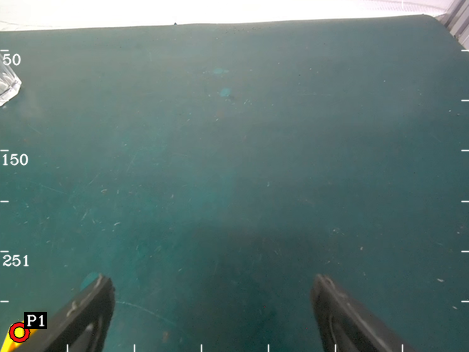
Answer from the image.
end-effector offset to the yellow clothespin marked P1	0.117m to the left / 0.050m down / 0.011m forward
